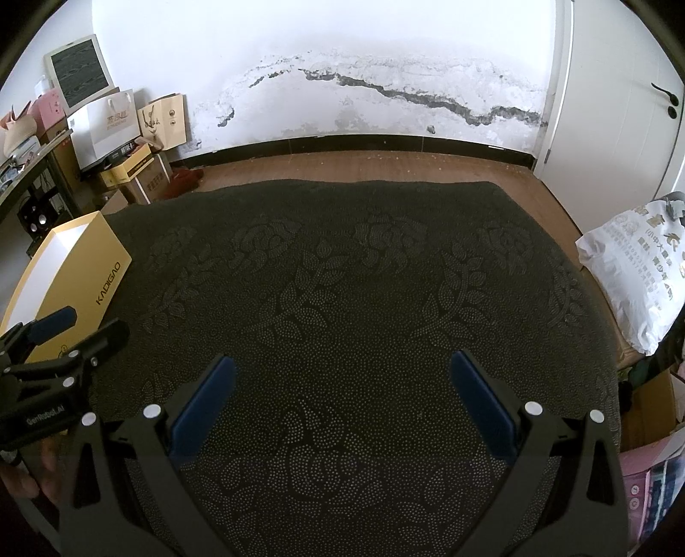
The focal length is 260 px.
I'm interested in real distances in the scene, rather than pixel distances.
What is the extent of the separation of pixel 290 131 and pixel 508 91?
4.450 feet

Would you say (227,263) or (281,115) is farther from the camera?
(281,115)

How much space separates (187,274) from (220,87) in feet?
4.827

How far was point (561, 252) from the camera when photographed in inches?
11.59

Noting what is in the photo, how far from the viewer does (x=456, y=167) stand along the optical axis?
4.300ft

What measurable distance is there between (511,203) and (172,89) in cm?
183.8

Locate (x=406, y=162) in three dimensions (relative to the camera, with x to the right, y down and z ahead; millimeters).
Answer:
(353, -663, 1341)

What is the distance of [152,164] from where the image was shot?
1.111 metres

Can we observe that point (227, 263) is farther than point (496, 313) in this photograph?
Yes

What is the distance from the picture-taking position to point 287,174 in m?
1.319

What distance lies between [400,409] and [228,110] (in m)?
1.698

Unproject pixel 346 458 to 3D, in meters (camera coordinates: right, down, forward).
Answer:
(0.002, 0.140, 0.172)

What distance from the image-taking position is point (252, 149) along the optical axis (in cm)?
144.5

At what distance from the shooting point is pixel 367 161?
1351 millimetres

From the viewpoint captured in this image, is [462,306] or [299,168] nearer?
[462,306]

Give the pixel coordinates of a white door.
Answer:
(620,107)

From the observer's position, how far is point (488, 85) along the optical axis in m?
1.013

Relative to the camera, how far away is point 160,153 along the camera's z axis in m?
1.161

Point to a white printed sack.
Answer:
[629,274]
